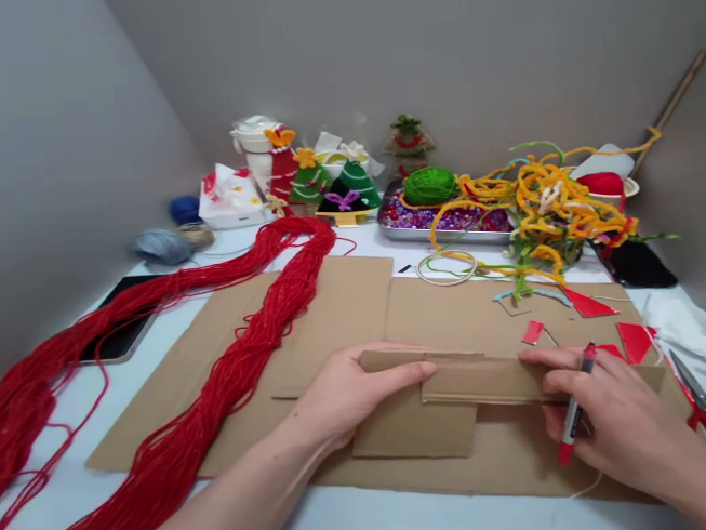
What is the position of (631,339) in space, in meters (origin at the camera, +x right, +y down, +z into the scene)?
(0.308, 0.112, 0.323)

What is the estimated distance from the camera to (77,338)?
415 millimetres

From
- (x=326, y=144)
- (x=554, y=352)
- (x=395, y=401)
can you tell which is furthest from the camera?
(x=326, y=144)

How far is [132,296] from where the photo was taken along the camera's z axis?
454mm

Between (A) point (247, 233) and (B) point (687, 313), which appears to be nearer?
(B) point (687, 313)

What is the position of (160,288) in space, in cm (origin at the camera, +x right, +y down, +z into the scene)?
(-22.8, 3.7, 46.3)

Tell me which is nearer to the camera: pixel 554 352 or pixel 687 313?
pixel 554 352

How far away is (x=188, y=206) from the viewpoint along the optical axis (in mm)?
591

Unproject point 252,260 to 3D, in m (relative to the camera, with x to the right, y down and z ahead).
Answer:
(-0.128, -0.008, 0.483)

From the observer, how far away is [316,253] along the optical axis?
49.4cm

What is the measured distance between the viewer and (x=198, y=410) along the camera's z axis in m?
0.32

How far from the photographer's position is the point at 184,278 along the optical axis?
0.47 m

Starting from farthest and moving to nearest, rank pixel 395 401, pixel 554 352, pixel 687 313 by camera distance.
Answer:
pixel 687 313 > pixel 395 401 > pixel 554 352

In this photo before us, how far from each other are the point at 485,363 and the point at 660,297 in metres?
0.31

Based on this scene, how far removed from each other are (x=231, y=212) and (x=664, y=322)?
0.63 m

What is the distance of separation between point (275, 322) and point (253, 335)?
0.091 feet

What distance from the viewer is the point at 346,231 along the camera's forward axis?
0.55m

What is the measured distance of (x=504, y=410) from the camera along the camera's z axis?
11.35 inches

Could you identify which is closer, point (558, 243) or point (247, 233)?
point (558, 243)

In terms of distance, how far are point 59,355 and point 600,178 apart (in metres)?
0.73

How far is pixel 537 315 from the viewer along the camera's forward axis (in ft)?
1.21

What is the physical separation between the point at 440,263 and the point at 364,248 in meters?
0.12

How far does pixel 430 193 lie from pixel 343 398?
418mm
